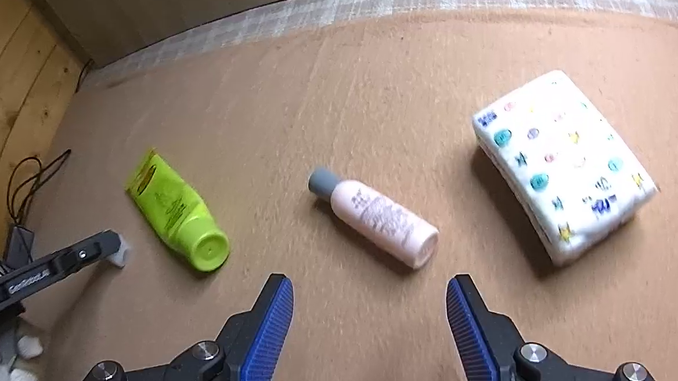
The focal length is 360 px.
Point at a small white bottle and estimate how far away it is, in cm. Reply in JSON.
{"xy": [371, 213], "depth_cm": 16.2}
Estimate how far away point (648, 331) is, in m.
0.11
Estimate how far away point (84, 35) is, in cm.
39.1
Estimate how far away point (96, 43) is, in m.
0.40
